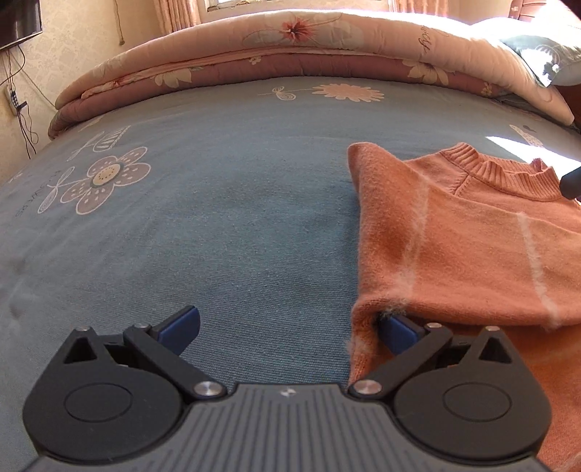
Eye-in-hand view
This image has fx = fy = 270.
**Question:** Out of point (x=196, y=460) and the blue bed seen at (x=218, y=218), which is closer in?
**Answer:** Point (x=196, y=460) is the nearer one.

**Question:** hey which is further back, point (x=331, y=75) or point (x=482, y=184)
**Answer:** Probably point (x=331, y=75).

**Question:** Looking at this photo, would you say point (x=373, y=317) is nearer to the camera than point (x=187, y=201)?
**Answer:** Yep

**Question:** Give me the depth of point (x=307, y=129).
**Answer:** I'd say 34.7 cm.

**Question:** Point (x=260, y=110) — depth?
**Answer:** 42.6 cm or so.

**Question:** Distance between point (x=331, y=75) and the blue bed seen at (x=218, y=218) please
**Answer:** Around 60.3 cm.

